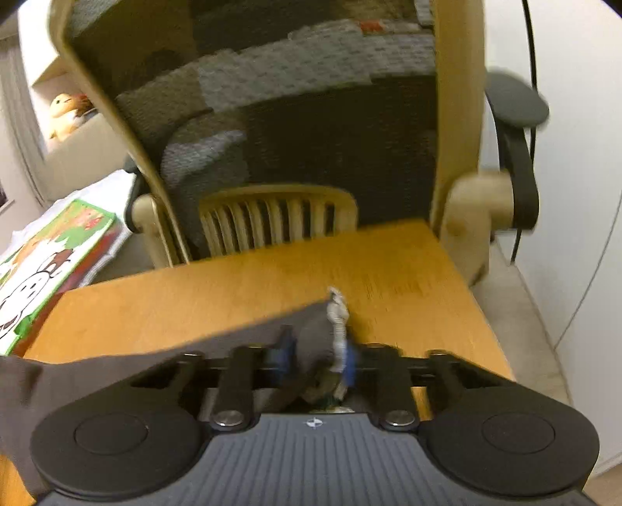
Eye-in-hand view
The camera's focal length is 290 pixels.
camera-to-spot at column 216, row 240 distance:
14 in.
nearest pick (the spot at column 286, row 181, the spot at column 226, row 373):
The spot at column 226, row 373.
the spot at column 369, row 163–the spot at column 278, row 223 distance:
4 in.
distance from camera to the spot at column 369, row 163:
10 in.
the spot at column 278, row 223 z-depth:
12 in.
depth at the spot at column 106, row 269:
16 in.
lens-to-spot at column 415, row 71 distance:
7 in.
